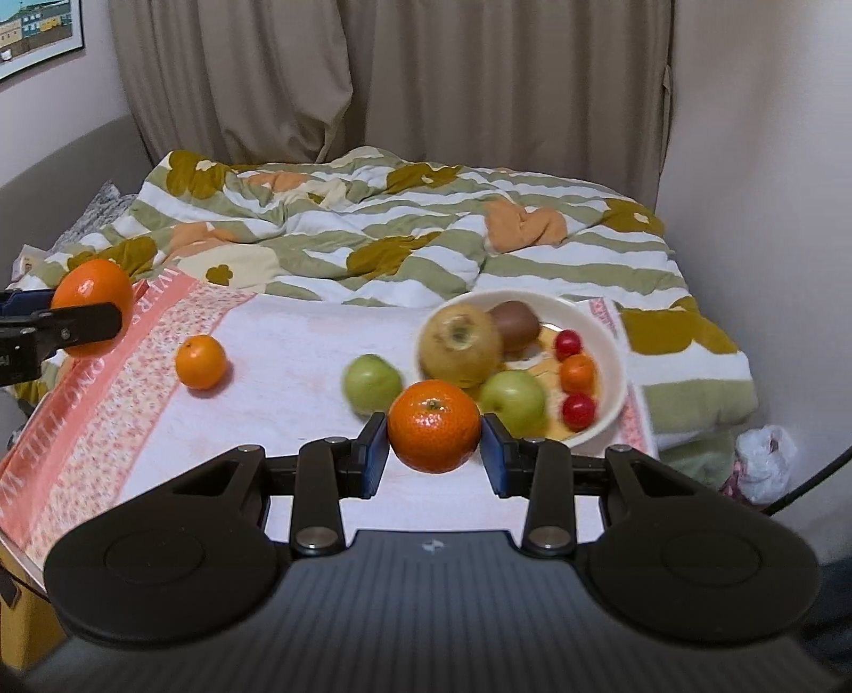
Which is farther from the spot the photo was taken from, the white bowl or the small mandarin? the white bowl
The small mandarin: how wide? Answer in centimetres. 3.2cm
